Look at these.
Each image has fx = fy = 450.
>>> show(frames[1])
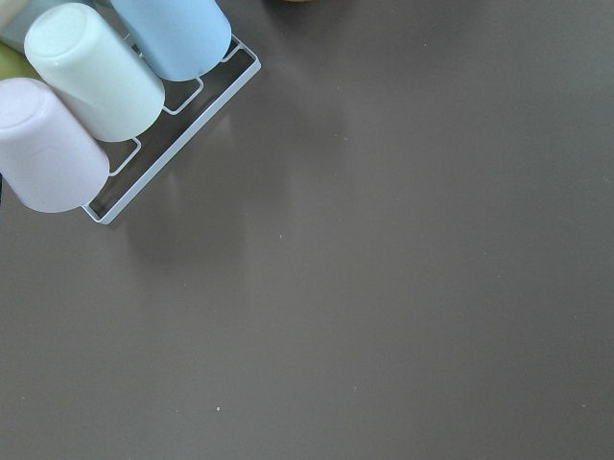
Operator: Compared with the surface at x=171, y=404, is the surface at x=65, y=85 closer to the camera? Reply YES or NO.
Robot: YES
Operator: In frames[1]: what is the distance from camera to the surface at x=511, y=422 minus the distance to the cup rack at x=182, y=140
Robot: -3.3 inches
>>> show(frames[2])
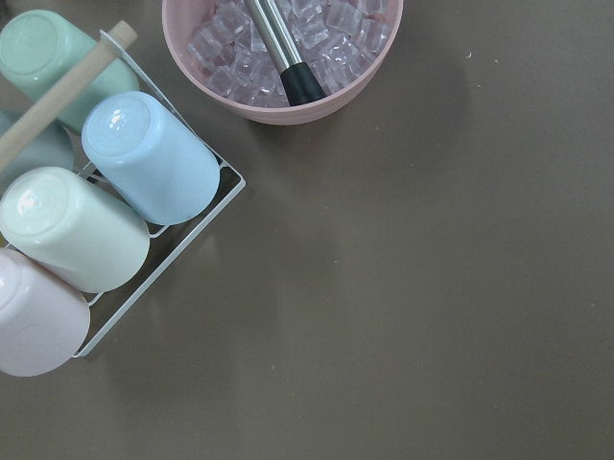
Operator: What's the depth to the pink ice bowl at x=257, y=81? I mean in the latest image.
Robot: 15.9 inches
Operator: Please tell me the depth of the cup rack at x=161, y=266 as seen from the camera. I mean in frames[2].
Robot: 16.5 inches
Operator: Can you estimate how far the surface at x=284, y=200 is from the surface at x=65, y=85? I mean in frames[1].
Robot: 7.8 inches
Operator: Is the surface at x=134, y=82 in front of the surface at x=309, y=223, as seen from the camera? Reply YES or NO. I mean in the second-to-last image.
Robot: YES
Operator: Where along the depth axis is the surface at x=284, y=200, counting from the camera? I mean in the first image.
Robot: 16.6 inches
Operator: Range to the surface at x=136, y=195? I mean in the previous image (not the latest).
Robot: 17.6 inches
